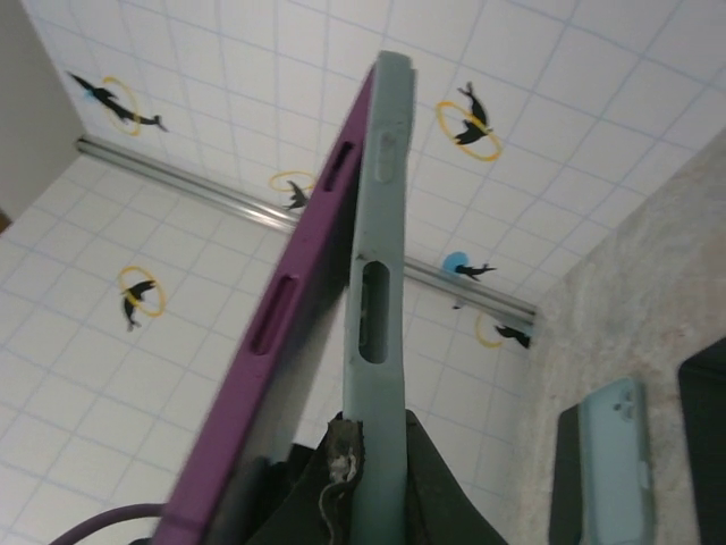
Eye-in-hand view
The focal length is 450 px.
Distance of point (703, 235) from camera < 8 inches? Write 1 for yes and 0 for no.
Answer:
0
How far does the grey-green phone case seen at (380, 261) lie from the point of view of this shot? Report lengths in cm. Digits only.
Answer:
9.0
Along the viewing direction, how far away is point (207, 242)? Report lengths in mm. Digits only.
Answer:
837
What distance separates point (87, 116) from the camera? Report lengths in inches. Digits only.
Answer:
33.0
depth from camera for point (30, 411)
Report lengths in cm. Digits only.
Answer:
65.8
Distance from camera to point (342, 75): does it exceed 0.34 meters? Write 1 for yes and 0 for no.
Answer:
1
